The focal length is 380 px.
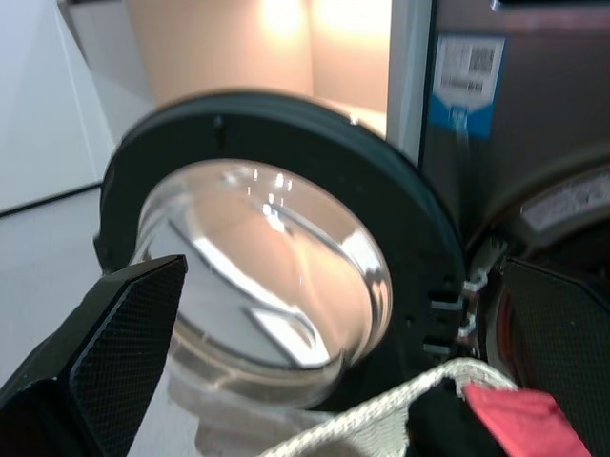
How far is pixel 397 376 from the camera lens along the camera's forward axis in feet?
1.316

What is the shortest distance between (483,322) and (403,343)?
3.31 inches

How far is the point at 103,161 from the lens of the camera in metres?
1.426

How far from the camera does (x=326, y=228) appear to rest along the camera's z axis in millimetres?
317

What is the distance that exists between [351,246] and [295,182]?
0.239 ft

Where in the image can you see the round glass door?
[267,287]

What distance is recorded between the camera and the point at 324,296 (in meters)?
0.353

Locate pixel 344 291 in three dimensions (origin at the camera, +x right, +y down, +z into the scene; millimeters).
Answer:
(37, 55, 345)

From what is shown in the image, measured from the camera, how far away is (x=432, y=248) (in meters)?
0.313

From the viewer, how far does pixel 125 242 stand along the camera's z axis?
0.384m

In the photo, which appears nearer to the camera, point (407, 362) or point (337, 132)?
point (337, 132)

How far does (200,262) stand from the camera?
14.62 inches

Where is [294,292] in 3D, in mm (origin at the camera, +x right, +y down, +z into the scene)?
(-9, 58, 360)

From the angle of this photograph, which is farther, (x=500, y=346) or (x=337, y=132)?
(x=500, y=346)

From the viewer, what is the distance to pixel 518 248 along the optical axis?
322 millimetres

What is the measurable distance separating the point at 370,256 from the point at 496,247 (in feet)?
0.387

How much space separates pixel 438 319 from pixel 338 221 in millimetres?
140
